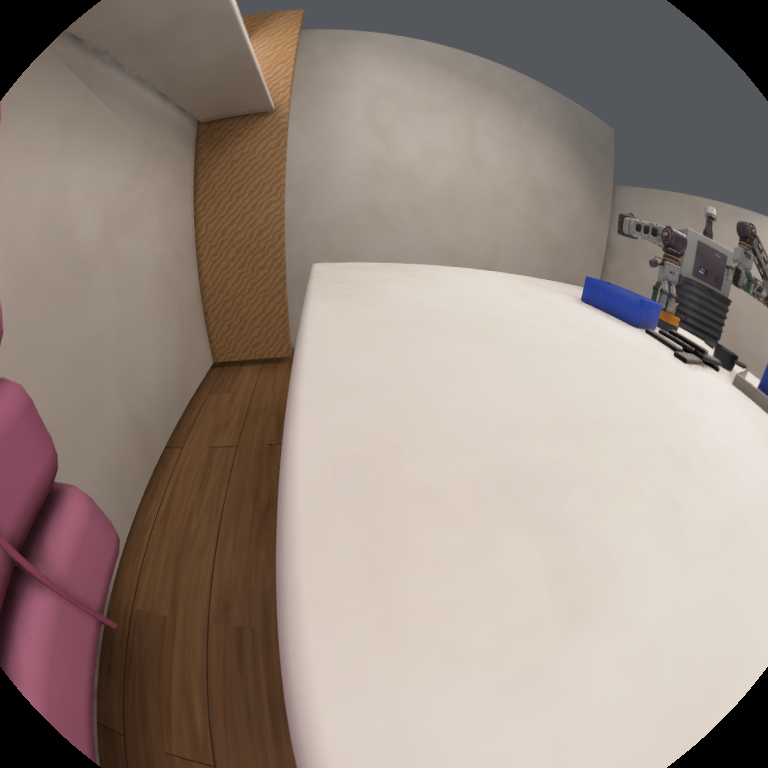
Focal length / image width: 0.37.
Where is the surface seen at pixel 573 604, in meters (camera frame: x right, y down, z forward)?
(0.077, 0.089, 0.073)

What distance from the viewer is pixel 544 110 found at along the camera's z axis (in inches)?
51.49

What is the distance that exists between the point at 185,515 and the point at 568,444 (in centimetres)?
111.5

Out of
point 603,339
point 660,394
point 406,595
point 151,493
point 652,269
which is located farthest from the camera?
point 652,269

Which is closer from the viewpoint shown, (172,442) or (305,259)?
(172,442)

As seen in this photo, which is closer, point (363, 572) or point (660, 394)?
point (363, 572)

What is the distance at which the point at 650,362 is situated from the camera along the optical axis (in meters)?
0.316

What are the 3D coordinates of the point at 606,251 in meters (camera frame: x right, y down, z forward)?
(2.303, -1.371, 2.122)

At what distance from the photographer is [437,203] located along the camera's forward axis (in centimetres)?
167.8

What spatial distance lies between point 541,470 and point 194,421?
4.947 ft

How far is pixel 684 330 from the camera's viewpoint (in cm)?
73.6

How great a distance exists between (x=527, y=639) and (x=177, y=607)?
3.108ft

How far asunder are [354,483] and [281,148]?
173.3cm

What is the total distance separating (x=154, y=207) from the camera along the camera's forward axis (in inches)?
30.77

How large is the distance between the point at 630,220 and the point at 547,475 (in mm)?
1228

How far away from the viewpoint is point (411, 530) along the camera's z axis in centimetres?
11.2

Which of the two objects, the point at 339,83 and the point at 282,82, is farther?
the point at 339,83

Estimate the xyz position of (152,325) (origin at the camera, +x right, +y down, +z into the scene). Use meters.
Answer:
(-0.976, -0.247, 0.920)

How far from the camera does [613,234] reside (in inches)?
77.62

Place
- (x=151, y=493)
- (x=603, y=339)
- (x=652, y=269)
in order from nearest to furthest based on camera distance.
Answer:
(x=603, y=339) < (x=151, y=493) < (x=652, y=269)

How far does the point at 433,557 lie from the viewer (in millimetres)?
100

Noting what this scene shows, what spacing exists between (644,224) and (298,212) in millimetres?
1817

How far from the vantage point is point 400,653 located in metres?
0.066
